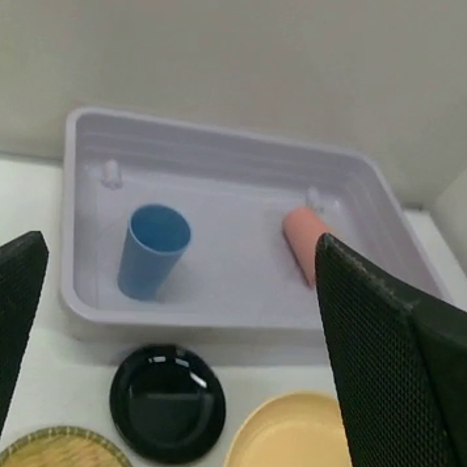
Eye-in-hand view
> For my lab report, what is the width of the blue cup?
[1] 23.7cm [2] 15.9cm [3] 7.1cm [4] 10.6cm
[3]
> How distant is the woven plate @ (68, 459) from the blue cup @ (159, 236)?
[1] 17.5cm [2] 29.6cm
[2]
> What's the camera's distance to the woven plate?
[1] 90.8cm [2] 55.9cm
[2]
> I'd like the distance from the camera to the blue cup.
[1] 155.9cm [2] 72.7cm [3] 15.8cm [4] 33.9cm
[2]
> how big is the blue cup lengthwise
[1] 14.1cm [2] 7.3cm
[1]
